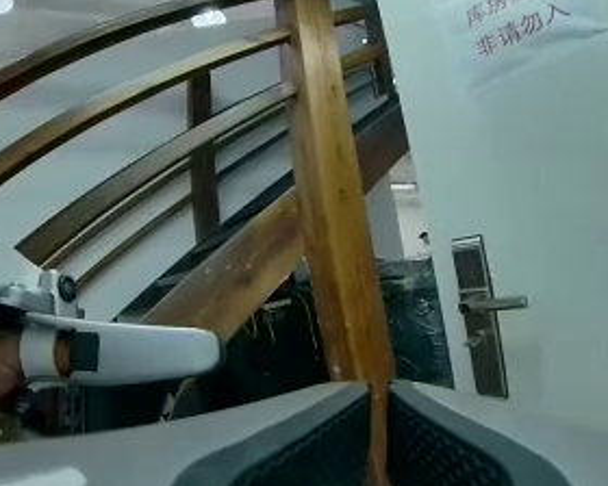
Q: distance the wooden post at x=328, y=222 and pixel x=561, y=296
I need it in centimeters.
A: The distance is about 62.8 cm.
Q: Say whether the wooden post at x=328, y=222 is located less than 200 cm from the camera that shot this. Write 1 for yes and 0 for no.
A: 1
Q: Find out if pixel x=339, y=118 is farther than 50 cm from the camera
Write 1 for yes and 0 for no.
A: 1
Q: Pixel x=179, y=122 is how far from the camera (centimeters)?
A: Maybe 226.8 cm.
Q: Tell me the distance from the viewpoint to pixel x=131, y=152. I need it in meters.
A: 2.095 m.
